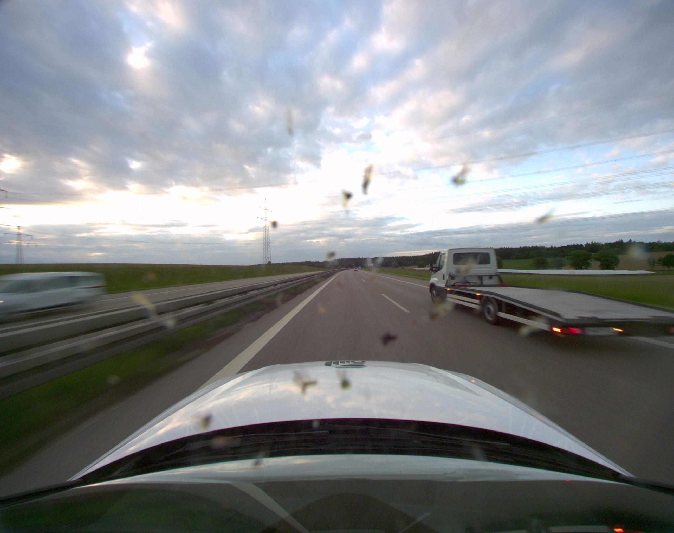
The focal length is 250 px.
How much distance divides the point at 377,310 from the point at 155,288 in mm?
25009

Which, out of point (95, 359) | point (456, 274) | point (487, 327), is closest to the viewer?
point (95, 359)

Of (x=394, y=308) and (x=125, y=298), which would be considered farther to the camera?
(x=125, y=298)

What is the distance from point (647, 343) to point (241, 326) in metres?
7.37

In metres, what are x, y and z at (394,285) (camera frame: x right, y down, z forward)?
(4.06, 1.59, 19.46)

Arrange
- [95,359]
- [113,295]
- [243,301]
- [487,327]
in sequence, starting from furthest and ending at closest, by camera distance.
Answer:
[113,295] > [243,301] > [487,327] > [95,359]

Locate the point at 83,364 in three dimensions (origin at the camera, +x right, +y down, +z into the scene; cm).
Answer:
(-309, 117, 302)

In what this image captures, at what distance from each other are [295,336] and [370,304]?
16.4ft

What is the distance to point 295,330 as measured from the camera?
6.10 m

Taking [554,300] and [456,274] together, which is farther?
[456,274]

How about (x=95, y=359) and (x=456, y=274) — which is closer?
(x=95, y=359)

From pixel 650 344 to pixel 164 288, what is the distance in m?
29.9

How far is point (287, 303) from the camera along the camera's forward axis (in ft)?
35.7

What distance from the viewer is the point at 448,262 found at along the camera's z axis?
923 centimetres

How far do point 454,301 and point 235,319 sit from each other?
7.30 meters

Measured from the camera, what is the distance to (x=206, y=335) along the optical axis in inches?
221

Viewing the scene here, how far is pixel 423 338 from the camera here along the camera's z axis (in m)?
5.37

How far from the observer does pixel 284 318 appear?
7.50 metres

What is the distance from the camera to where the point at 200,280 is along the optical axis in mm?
35368

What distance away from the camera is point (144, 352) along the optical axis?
4.06 m

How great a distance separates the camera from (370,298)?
39.2 ft

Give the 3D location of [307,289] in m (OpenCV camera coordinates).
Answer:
(-2.42, 1.67, 17.77)

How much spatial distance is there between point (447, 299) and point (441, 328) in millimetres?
3578
